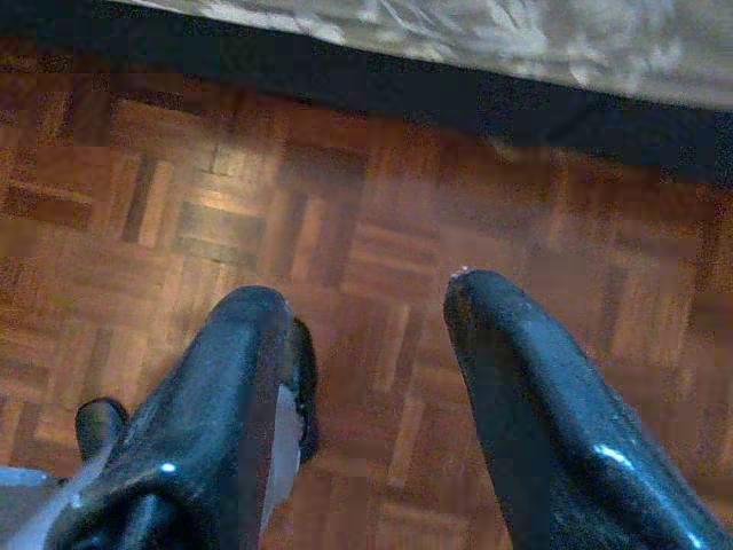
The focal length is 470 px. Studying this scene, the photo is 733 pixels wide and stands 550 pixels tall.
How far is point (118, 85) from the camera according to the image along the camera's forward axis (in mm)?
663

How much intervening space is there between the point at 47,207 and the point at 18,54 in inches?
8.77

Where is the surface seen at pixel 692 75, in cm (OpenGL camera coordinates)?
(31.1, 18.7, -43.5)

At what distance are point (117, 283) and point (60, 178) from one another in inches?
6.88

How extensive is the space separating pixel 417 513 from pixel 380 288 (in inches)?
13.15

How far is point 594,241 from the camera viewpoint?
27.06 inches

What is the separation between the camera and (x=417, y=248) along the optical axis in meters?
0.672

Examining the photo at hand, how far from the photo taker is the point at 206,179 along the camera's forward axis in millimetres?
668

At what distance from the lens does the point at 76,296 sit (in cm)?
66.2

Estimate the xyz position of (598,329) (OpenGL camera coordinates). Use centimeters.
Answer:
(35.3, -8.4, -69.6)

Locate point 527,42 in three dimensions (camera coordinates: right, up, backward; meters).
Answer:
(0.155, 0.217, -0.436)

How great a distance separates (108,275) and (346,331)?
1.143 ft

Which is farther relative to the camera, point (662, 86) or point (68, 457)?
point (68, 457)

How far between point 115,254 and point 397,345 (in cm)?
42.4

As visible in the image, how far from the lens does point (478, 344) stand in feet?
0.284

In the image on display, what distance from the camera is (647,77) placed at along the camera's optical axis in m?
0.450

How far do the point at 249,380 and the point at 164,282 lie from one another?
2.145 feet

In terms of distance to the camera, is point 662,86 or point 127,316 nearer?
point 662,86

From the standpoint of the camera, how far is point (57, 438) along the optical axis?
65.8 centimetres

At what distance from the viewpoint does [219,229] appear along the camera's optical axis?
67.0 cm
